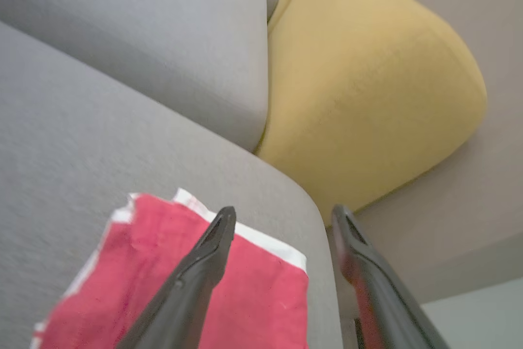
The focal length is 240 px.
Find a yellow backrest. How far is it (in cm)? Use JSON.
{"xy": [367, 107], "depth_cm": 41.5}
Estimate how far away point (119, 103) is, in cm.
26.4
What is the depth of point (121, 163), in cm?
22.5
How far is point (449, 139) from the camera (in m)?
0.47
